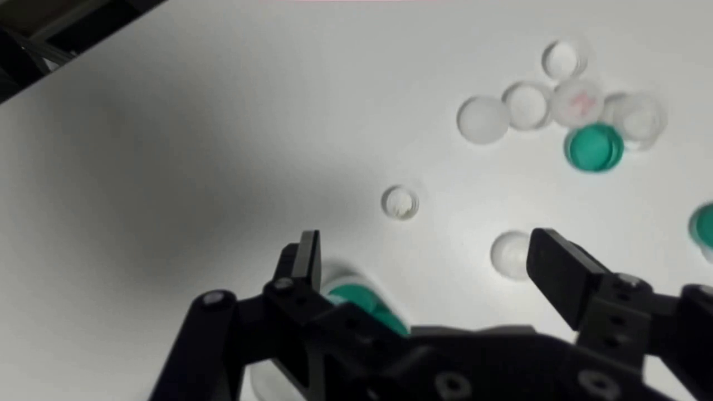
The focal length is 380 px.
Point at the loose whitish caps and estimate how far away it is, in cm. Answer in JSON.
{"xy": [482, 120], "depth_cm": 32.3}
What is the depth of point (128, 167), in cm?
32.6
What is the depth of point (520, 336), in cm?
8.6
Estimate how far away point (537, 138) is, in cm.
32.3
